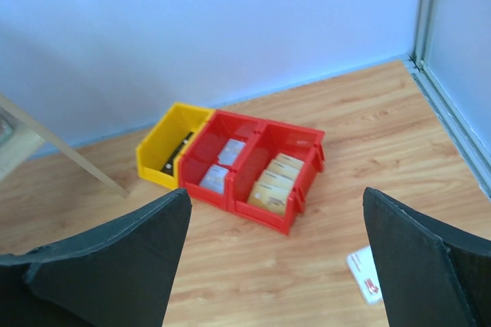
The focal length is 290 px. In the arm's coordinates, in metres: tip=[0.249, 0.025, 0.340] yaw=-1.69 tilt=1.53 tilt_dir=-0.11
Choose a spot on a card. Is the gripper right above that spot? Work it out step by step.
Card: at (360, 259)
Spot straight below the gripper: (331, 315)
Gap right in the image: about 0.051 m
Gap up in the image: about 0.065 m
Image right, in the arm's axes = (cos(yaw), sin(yaw)) = (cos(-1.69), sin(-1.69)) = (-0.119, -0.993)
Image up, in the arm's axes = (-sin(yaw), cos(yaw)) = (0.993, -0.119)
Move = gap right * image right + gap up * image up = 0.051 * (-0.119, -0.993) + 0.065 * (0.993, -0.119) = (0.058, -0.058) m
Target = tip + move = (0.249, 0.025) + (0.058, -0.058) = (0.307, -0.033) m
Distance to move = sqrt(0.058^2 + (-0.058)^2) = 0.082 m
Lined up (within 0.02 m)? 0.082 >= 0.02, so no
